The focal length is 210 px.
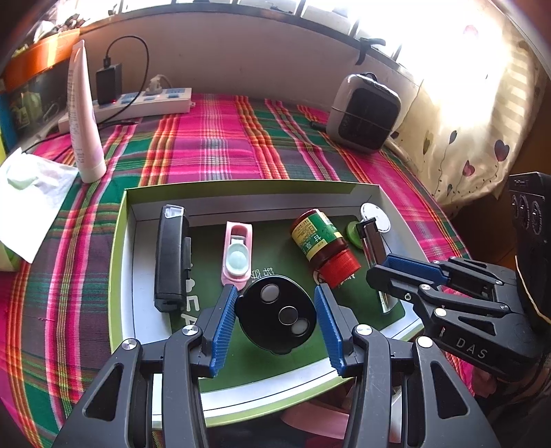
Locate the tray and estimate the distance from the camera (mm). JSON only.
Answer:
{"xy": [117, 268], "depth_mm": 95}

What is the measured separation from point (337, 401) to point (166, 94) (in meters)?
0.44

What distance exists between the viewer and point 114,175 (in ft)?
0.55

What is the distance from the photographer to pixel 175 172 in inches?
7.50

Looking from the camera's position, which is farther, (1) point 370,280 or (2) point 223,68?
(2) point 223,68

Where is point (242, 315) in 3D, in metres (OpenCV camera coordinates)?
(-0.017, 0.044, 0.108)

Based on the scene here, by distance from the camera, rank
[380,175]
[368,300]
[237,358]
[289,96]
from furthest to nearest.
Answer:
[289,96] > [380,175] > [368,300] > [237,358]

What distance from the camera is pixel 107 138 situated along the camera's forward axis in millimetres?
201

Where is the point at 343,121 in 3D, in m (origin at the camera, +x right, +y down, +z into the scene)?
(0.112, -0.184, 0.297)

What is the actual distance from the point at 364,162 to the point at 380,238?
0.22m

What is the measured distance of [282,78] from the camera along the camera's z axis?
39.0cm

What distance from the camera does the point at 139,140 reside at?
209 millimetres

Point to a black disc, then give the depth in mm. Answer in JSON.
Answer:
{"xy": [276, 315], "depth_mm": 108}

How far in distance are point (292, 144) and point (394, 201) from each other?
0.17m

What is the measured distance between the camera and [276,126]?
313 millimetres

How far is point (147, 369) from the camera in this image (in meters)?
0.06

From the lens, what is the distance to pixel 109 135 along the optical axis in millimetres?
206

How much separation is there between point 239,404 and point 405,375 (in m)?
0.09

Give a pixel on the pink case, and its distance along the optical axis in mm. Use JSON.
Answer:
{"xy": [237, 254], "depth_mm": 128}

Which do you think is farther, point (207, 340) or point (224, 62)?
point (224, 62)
